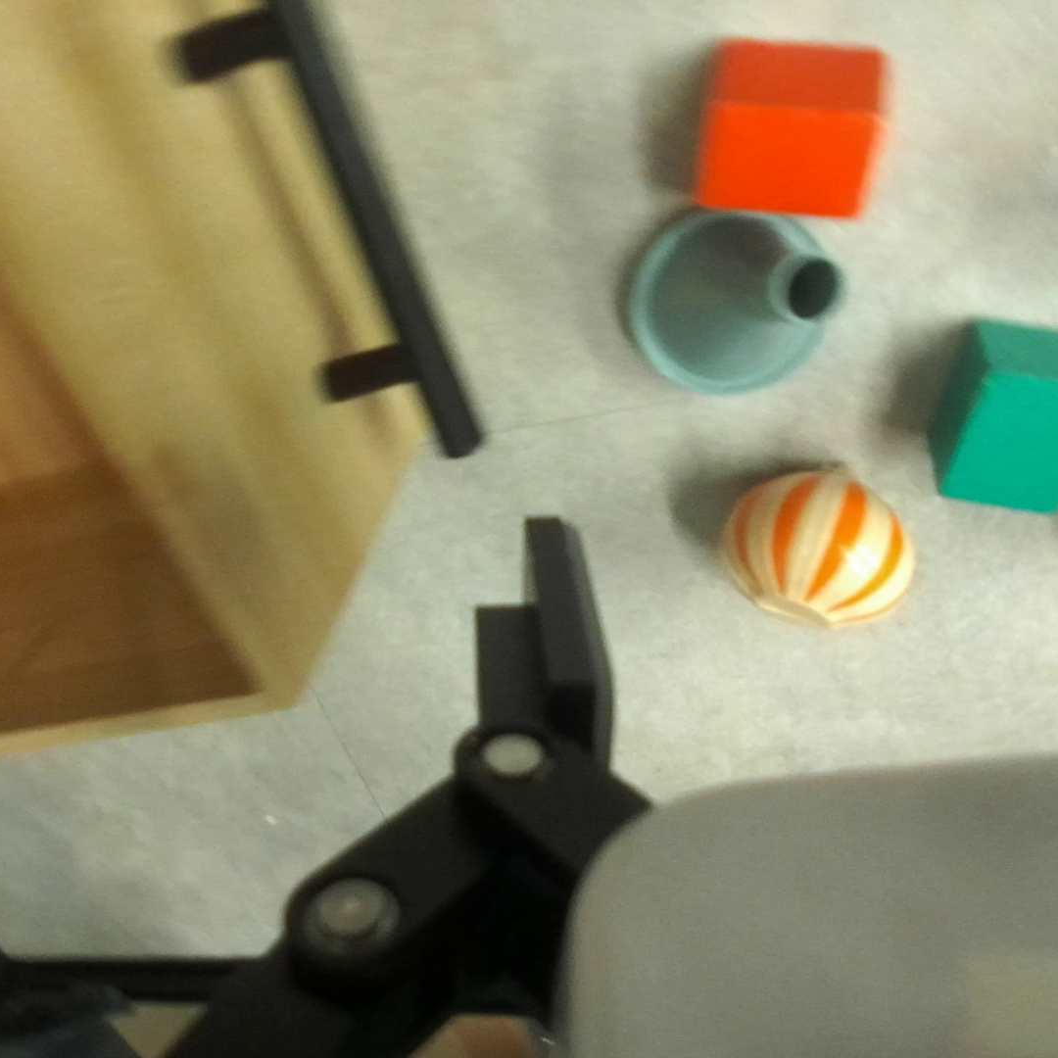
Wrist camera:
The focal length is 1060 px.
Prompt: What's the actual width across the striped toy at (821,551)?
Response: About 0.051 meters, judging by the image.

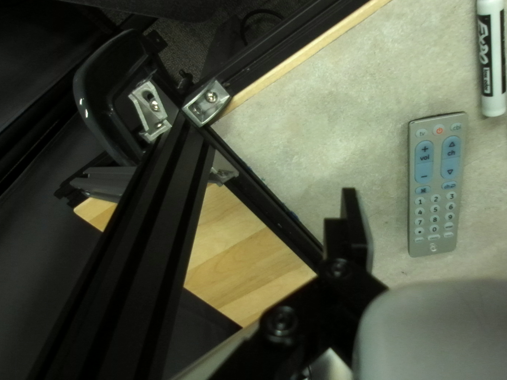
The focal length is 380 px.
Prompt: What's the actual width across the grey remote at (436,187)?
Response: About 0.048 meters, judging by the image.

